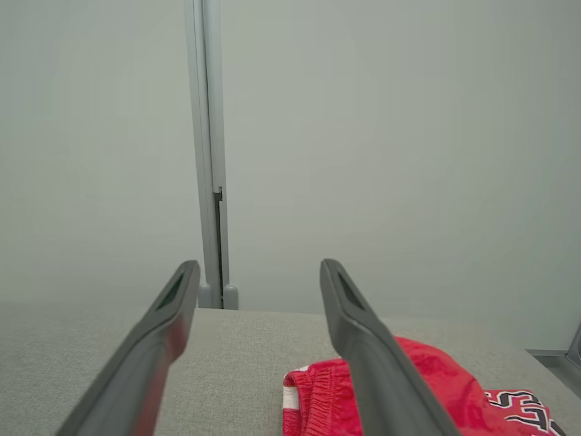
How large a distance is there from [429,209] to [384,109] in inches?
9.80

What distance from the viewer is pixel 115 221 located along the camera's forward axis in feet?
2.323

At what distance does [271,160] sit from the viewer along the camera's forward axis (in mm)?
680

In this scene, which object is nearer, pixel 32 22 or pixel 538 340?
pixel 32 22

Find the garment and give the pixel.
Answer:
(434, 383)

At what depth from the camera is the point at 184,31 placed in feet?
1.936

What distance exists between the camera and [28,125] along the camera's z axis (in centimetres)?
62.3

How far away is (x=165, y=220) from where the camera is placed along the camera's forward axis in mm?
713

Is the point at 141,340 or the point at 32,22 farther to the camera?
the point at 32,22

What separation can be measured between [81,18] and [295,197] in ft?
1.981

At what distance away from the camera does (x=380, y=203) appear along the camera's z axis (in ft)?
2.341

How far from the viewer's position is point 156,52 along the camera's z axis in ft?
1.963

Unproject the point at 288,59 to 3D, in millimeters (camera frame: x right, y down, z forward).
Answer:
(-5, -330, 618)

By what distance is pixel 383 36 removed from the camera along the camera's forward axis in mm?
611

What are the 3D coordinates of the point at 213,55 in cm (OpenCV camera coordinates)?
(-16.2, -34.5, 61.0)

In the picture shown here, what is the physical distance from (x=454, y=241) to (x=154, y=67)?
30.91 inches

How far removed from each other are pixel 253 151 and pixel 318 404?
544 millimetres
